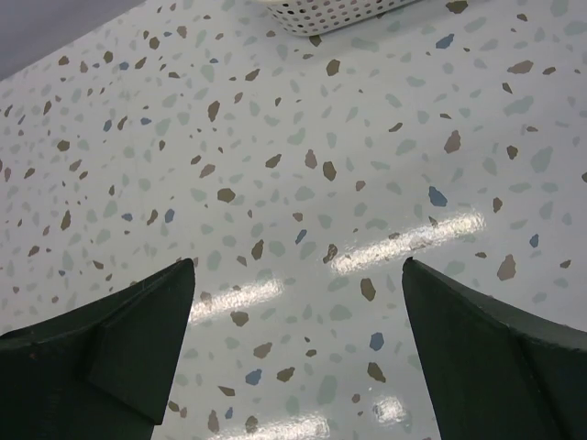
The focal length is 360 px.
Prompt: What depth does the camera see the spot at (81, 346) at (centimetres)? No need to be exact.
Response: 7 cm

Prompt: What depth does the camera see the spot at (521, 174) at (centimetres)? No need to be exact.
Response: 31 cm

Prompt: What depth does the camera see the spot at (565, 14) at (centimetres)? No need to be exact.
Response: 32 cm

